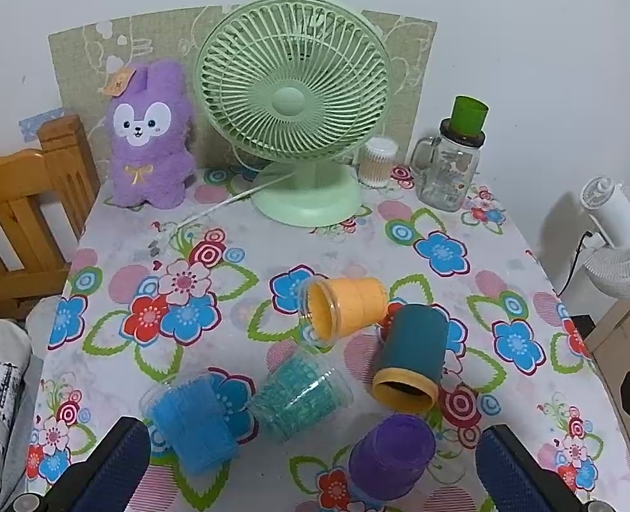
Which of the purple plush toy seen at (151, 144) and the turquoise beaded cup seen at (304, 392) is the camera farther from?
The purple plush toy, it's more distant.
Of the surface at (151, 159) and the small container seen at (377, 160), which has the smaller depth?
The surface at (151, 159), by the look of it.
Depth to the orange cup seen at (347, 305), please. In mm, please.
Around 398 mm.
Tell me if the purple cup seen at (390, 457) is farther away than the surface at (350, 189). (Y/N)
N.
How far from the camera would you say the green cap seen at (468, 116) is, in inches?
20.6 in from the camera.
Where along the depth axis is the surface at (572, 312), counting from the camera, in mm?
About 1297 mm from the camera.
